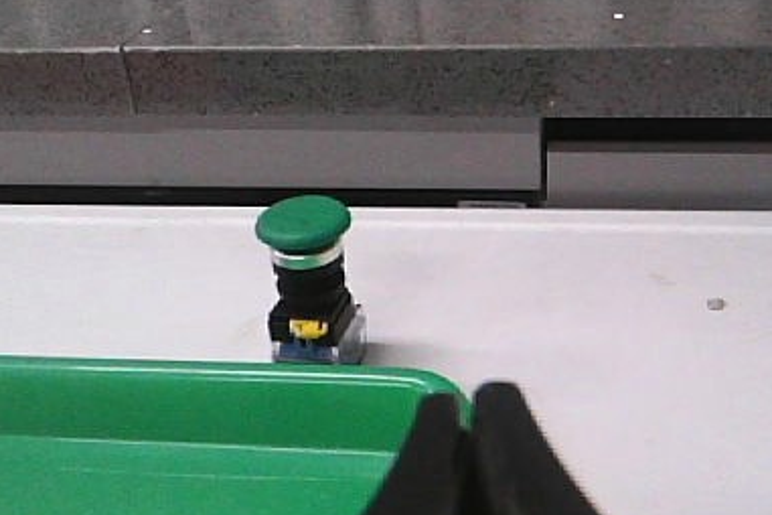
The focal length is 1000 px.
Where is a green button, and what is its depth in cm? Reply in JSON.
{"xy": [306, 224], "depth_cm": 39.5}
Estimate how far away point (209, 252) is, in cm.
53.2
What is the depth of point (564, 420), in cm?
39.9
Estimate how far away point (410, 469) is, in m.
0.093
